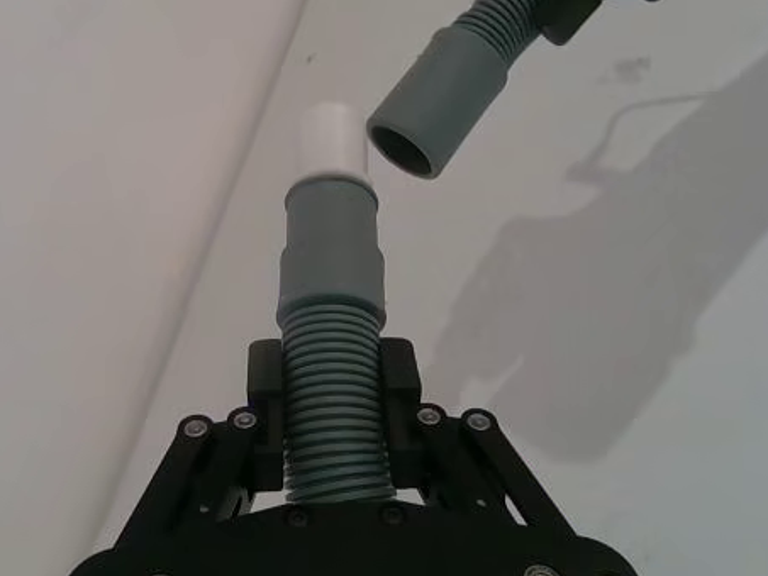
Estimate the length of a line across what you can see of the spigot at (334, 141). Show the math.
Physical size ≈ 1.7 cm
Edge pixels: (300, 140), (367, 143)
Size in the image = √((367 − 300)² + (143 − 140)²) = 67 px
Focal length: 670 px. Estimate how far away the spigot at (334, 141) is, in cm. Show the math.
Depth = focal length × physical size ÷ size in the image = 670 × 1.7 ÷ 67 = 17.0 cm
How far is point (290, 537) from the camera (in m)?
0.098
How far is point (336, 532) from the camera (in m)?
0.099
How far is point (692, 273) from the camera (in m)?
0.266
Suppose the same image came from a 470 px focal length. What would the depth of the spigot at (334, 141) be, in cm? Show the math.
Depth = focal length × physical size ÷ size in the image = 470 × 1.7 ÷ 67 = 11.9 cm
